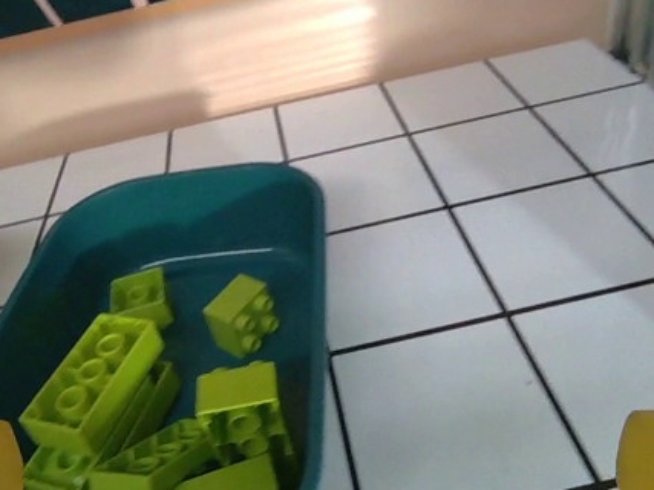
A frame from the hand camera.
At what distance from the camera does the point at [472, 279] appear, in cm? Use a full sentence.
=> The range from the camera to the point at [472, 279] is 35.9cm.
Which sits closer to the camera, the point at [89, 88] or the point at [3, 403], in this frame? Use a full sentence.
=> Looking at the point at [89, 88] and the point at [3, 403], what sits nearer the lens is the point at [3, 403].
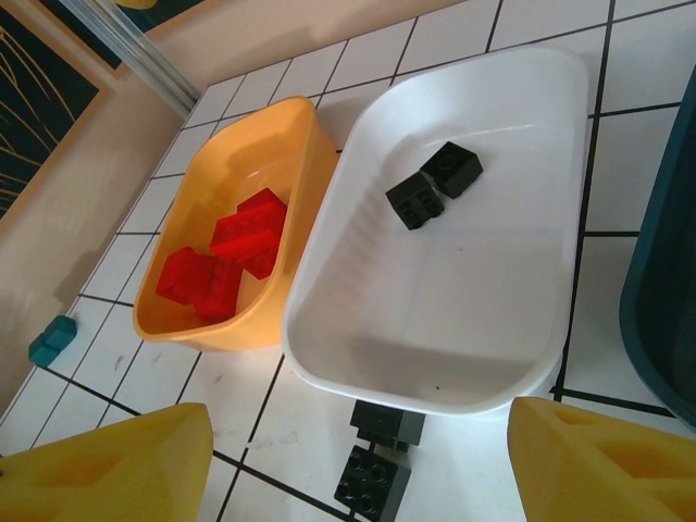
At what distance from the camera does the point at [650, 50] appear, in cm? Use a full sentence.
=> The range from the camera to the point at [650, 50] is 30.7cm.
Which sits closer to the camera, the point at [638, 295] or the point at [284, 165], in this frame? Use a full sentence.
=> Looking at the point at [638, 295] and the point at [284, 165], what sits nearer the lens is the point at [638, 295].
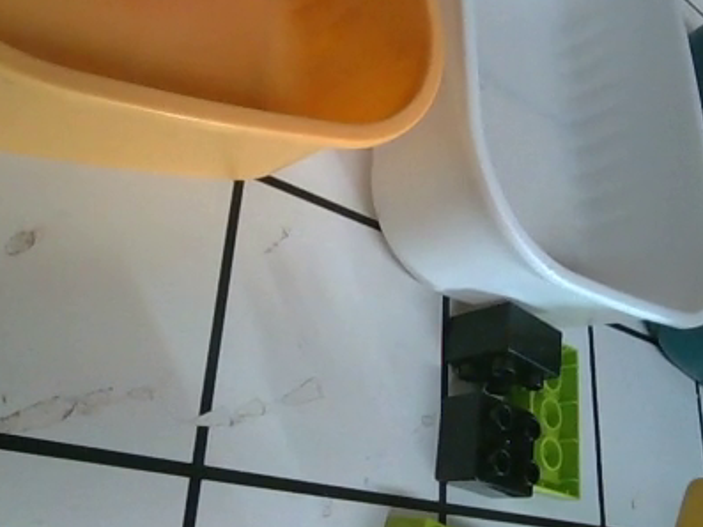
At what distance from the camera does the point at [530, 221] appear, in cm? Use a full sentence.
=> The range from the camera to the point at [530, 221] is 33.3cm.
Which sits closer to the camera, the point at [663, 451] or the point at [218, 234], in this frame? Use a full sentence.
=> Looking at the point at [663, 451] and the point at [218, 234], what sits nearer the lens is the point at [218, 234].
